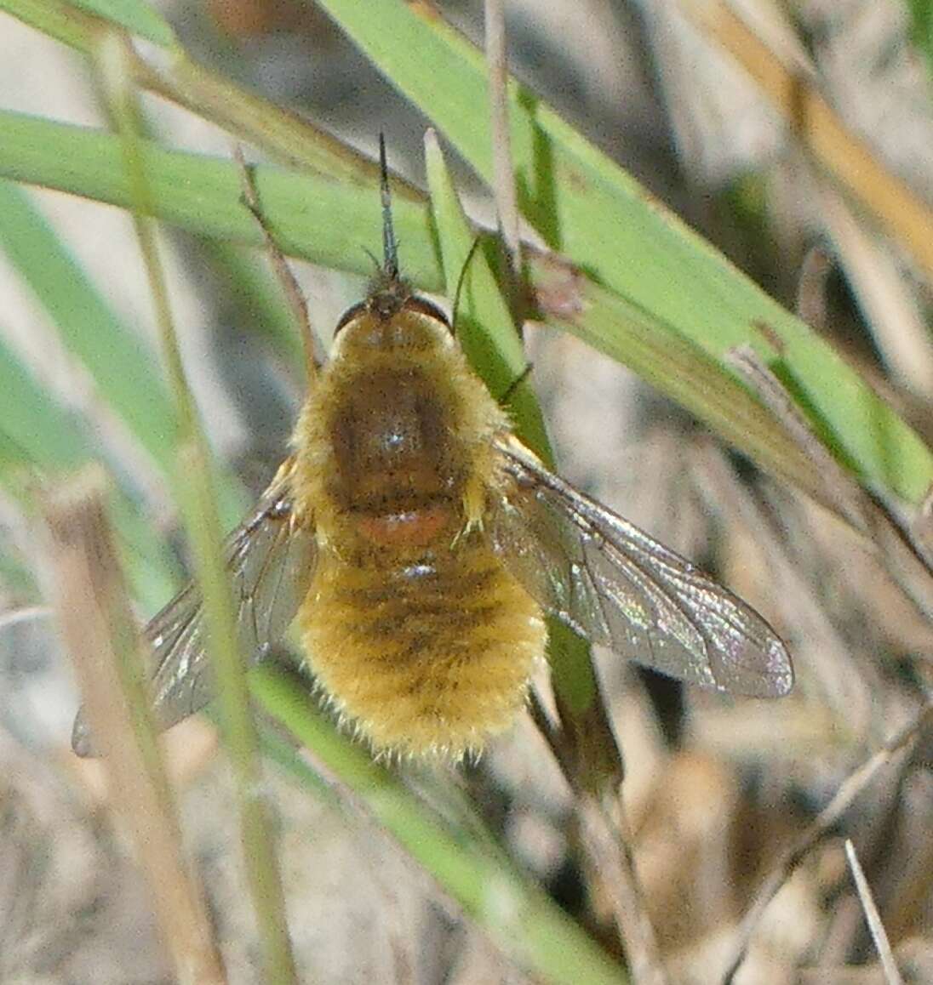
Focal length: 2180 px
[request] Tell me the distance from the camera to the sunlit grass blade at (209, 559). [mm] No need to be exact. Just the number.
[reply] 52
